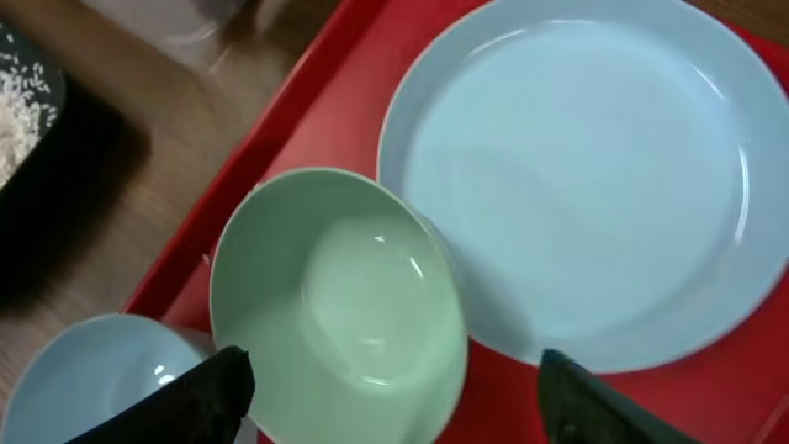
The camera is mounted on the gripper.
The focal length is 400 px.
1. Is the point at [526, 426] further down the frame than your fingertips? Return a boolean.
true
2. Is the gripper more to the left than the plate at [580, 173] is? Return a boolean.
true
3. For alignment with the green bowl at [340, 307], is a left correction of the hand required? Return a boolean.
true
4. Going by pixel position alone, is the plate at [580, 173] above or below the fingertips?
above
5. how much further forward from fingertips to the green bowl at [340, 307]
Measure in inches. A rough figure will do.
approx. 4 in
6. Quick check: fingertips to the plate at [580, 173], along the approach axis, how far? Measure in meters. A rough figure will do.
approx. 0.12 m
